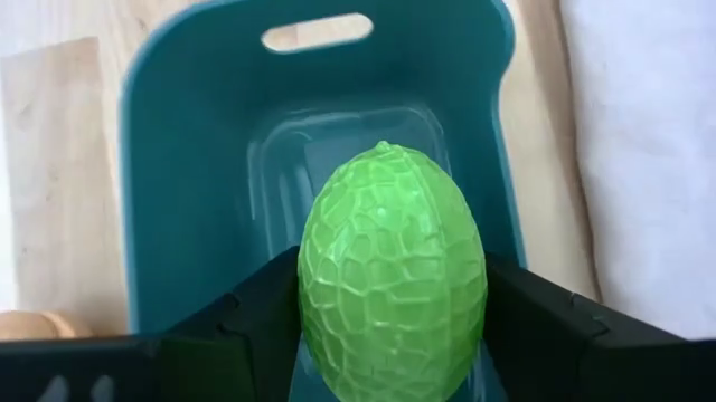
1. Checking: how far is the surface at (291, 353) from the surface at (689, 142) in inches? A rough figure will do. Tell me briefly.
About 6 in apart.
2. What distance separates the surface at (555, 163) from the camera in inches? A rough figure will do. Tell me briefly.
Maybe 6 in.
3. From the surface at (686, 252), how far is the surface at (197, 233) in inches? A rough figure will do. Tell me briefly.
Roughly 6 in in a straight line.
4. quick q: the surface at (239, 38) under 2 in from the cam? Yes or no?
no
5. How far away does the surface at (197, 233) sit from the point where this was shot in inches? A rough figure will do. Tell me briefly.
Maybe 4 in.
